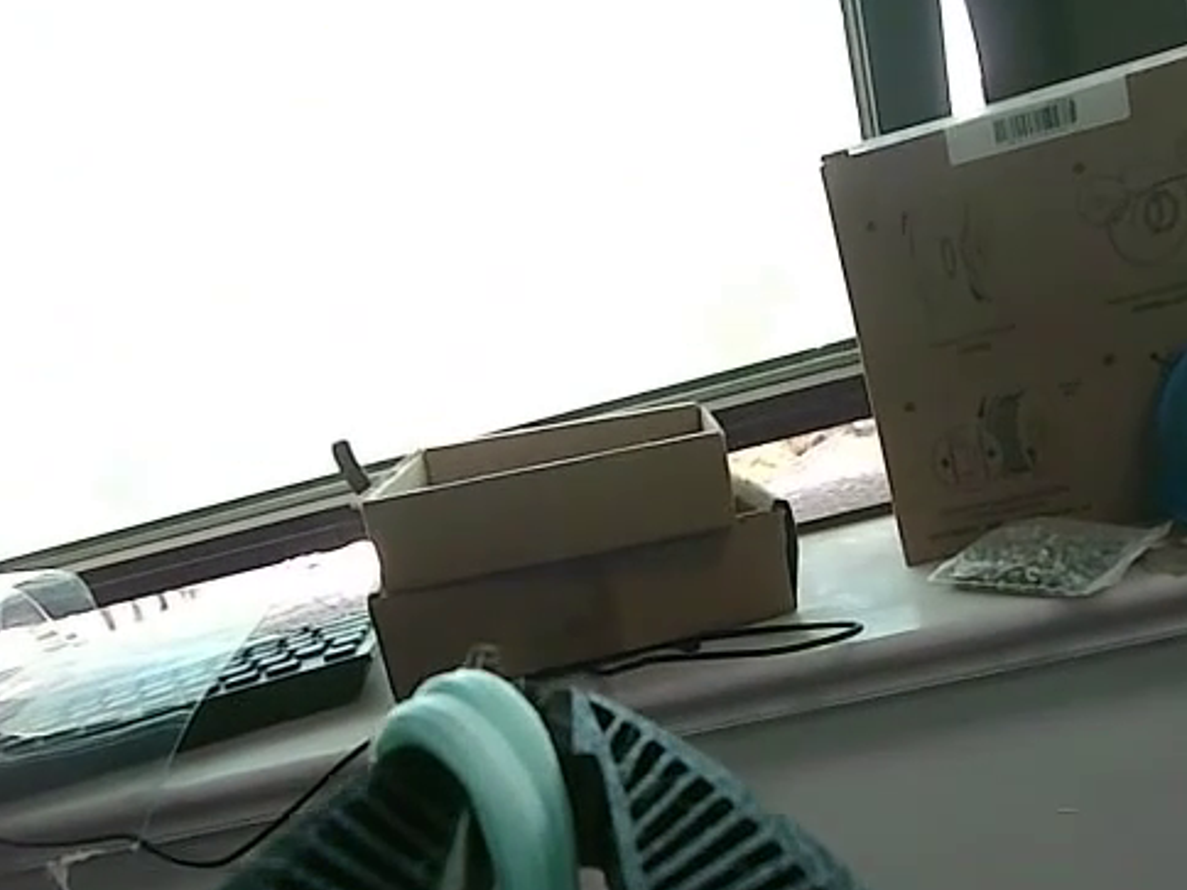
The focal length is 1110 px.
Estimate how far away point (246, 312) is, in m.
0.81
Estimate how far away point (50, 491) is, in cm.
86.4
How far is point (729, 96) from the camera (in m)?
0.77
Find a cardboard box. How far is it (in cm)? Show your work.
Location: (1041, 246)
Endpoints: (1056, 89), (1146, 511)
Apparent size = sqrt((1146 - 1056)^2 + (511 - 89)^2) = 431 px
Actual size ≈ 18.2 cm
Distance = focal length * actual size / apparent size = 1110 * 18.2 / 431 = 46.9 cm
